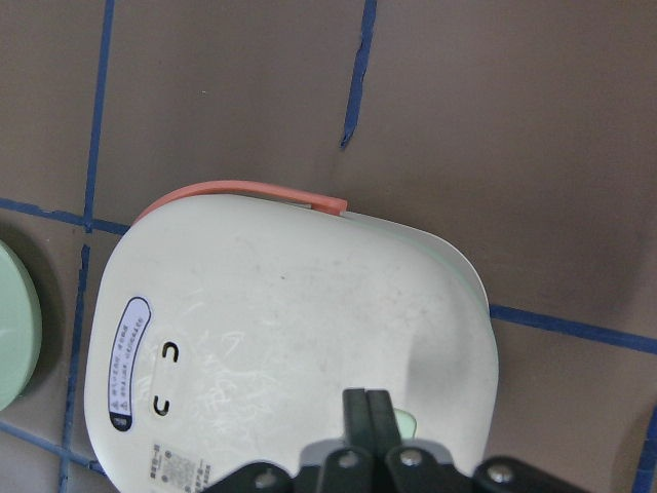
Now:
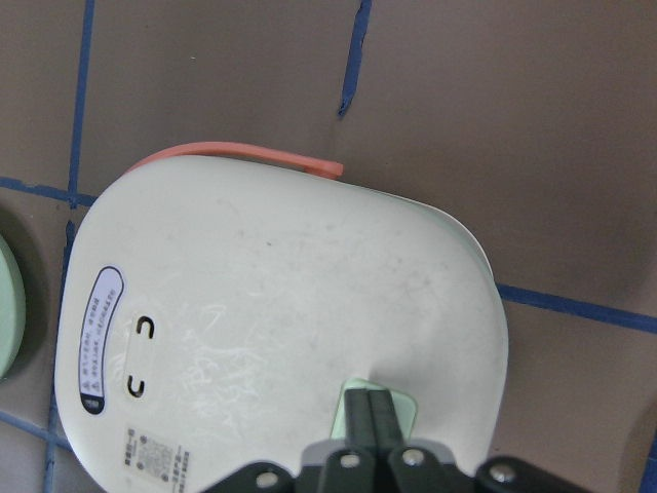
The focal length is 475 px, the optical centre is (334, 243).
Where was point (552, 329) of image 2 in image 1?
[545, 346]
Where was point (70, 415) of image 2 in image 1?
[98, 432]
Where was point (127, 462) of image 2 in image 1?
[153, 475]
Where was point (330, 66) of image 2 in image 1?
[332, 100]
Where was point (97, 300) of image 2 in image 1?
[125, 327]
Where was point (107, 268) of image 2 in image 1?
[135, 298]
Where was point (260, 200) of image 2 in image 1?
[274, 238]
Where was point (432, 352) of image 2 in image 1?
[429, 374]
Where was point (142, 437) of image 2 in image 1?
[167, 452]
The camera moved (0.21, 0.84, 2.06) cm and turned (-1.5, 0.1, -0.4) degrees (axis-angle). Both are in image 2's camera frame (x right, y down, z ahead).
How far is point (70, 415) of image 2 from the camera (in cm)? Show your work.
Match in image 1: (98, 432)
Lens distortion: small
With the camera's turn undone = (98, 432) rotated by (1.5, -0.1, 0.4) degrees = (98, 416)
Parallax in x = 98 − 70 = 28 px
Pixels from centre = 98 − 334 = -236 px
Depth = (focal length × move right − pixels from centre × move ahead) / parallax = (475 × 0.21 − (-236) × 2.06) / 28 = (99.75 − (-486.16)) / 28 = 585.91 / 28 = 20.9 cm
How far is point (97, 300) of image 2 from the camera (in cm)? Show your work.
Match in image 1: (125, 327)
Lens distortion: small
With the camera's turn undone = (125, 327) rotated by (1.5, -0.1, 0.4) degrees = (124, 313)
Parallax in x = 124 − 97 = 27 px
Pixels from centre = 124 − 334 = -210 px
Depth = (focal length × move right − pixels from centre × move ahead) / parallax = (475 × 0.21 − (-210) × 2.06) / 27 = (99.75 − (-432.6)) / 27 = 532.35 / 27 = 19.7 cm
